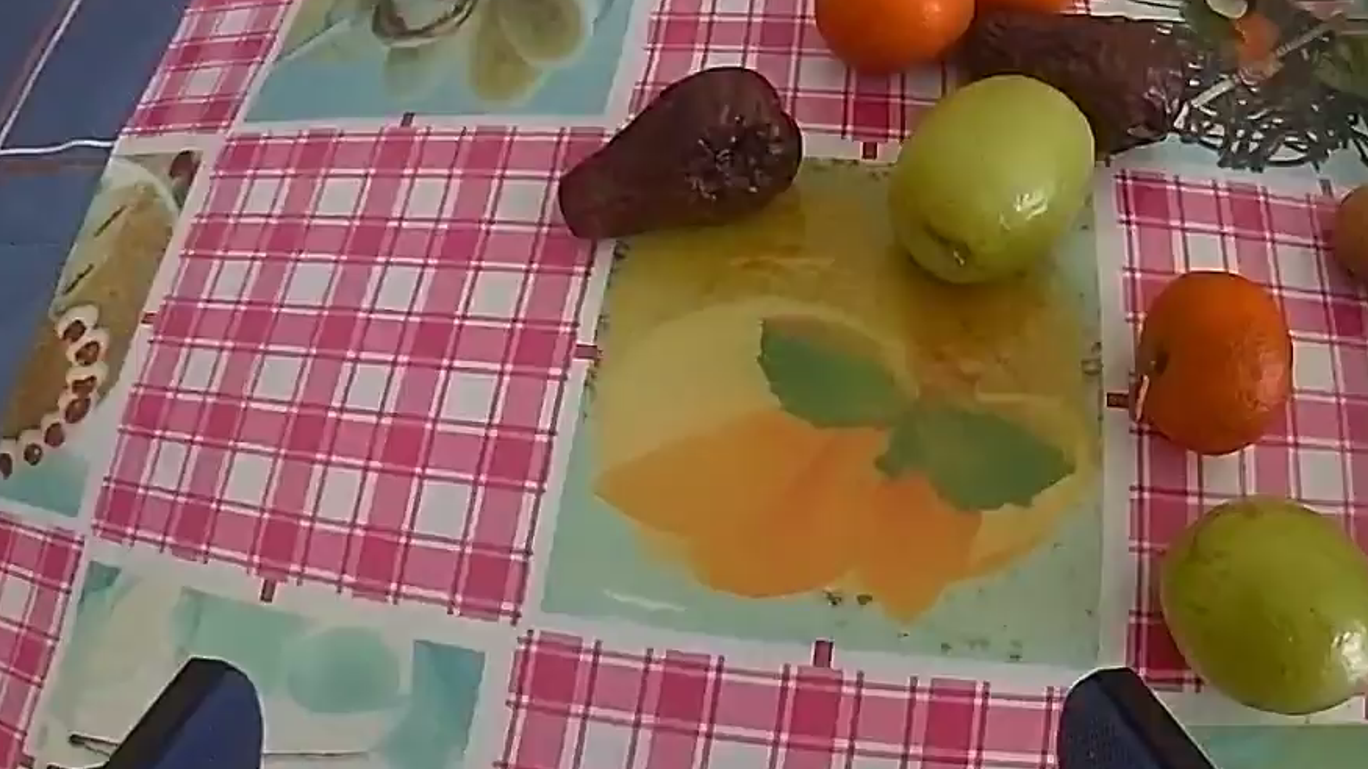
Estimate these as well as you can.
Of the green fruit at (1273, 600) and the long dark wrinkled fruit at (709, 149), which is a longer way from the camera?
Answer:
long dark wrinkled fruit
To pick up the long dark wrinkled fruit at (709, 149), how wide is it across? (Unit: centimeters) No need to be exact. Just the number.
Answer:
3
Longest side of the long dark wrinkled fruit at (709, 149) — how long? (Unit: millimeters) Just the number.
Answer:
55
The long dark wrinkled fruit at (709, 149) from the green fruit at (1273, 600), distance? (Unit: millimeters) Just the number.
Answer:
142
